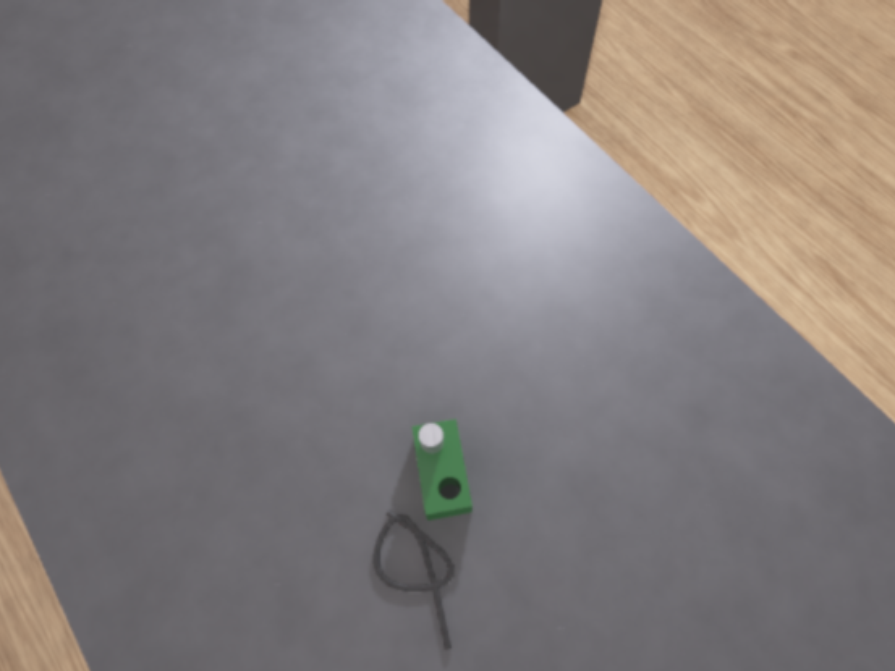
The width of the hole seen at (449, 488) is 0.02m.
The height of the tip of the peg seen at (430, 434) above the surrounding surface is 0.02m.
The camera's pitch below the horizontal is 62°.
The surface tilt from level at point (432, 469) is 0°.
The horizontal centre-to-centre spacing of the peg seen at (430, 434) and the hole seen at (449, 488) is 0.05m.
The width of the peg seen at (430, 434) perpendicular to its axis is 0.02m.
